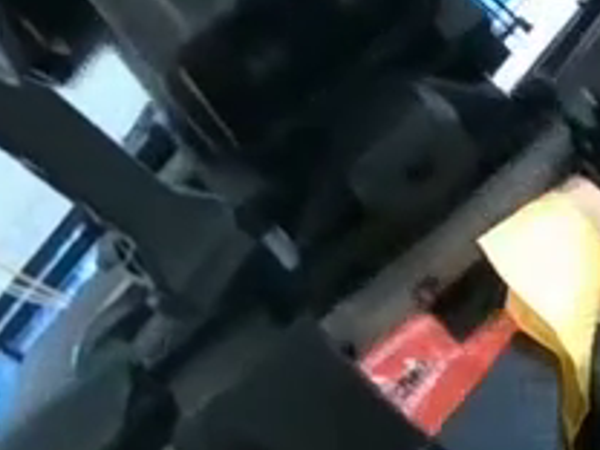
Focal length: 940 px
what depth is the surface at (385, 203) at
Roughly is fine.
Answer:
17 cm, roughly.
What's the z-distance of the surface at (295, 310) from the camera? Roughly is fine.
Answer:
The depth is 18 cm.
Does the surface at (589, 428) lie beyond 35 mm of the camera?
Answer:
Yes
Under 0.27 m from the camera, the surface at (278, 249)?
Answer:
Yes
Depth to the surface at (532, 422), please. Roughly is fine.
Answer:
Somewhere near 8 cm.
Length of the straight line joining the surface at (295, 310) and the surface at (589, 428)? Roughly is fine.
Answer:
About 9 cm.
